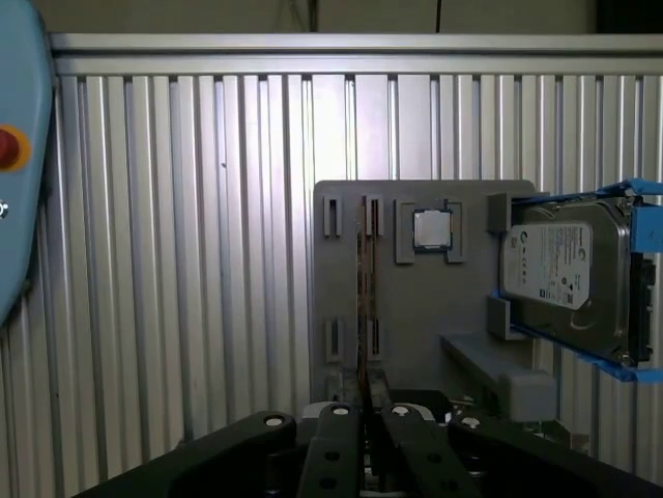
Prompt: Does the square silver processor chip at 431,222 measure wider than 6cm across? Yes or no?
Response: no

